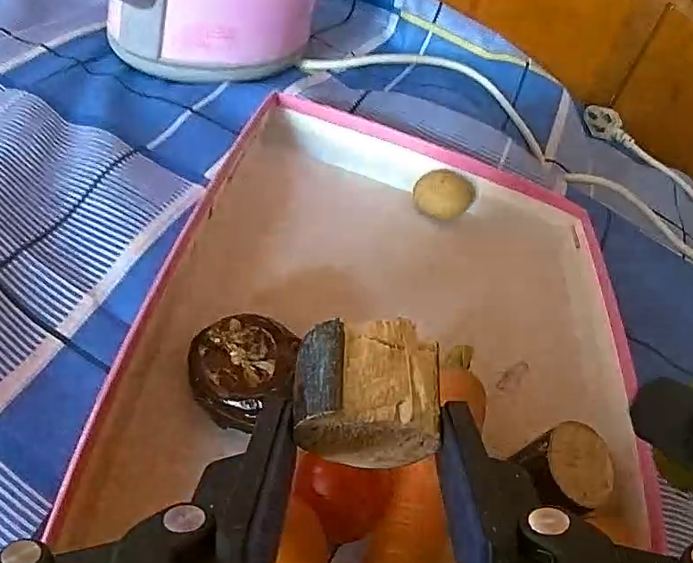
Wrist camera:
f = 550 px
Measure the straight-line distance from point 107,354 to point 282,294. In inches, please.
Taking depth into account, point 107,354 and point 282,294 are 2.9 inches apart.
what is distance of point 282,294 to the camera
In inches, please.
The scene depth at point 282,294 is 8.6 inches.
What's the 3D distance point 635,184 to point 100,337 in inches?
The straight-line distance between point 635,184 and point 100,337 is 15.7 inches.
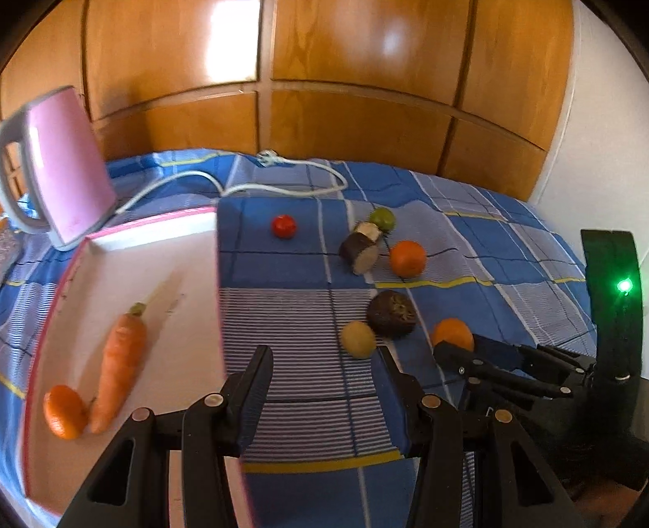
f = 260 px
Measure the straight-line distance from point 132,279 to point 278,287. In inches, please.
Taking depth into account, point 132,279 and point 278,287 are 6.2 inches apart.
what is distance of point 372,488 to the camera
In inches, please.
The scene depth at point 372,488 is 4.2 inches.
What's the 3D distance point 172,234 to point 130,354 in inches?
The straight-line distance between point 172,234 and point 130,354 is 6.5 inches.
